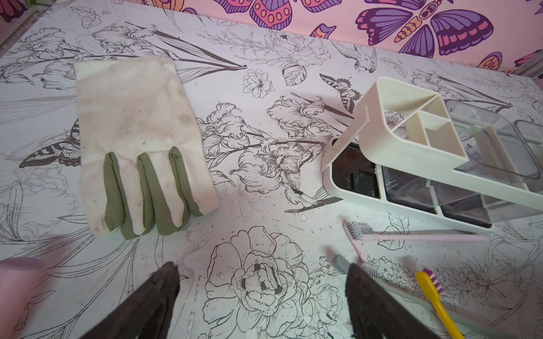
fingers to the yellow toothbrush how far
around 21.5 centimetres
